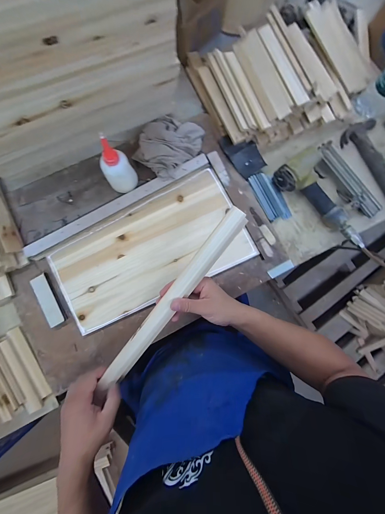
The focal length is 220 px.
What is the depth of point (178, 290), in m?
0.372
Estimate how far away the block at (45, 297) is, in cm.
46.5
